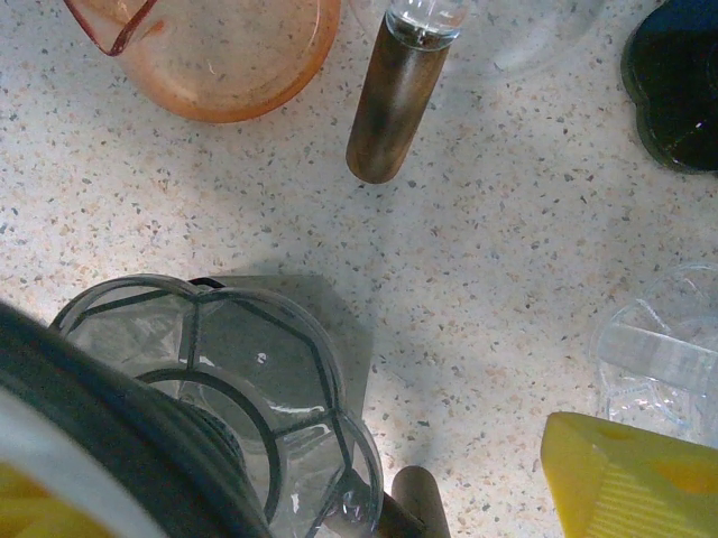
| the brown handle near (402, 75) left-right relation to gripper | right |
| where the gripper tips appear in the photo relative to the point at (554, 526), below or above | above |
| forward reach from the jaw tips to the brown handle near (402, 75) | 6.8 centimetres |
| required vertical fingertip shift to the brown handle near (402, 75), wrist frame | 6.8 centimetres up |
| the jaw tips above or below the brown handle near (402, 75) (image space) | below |
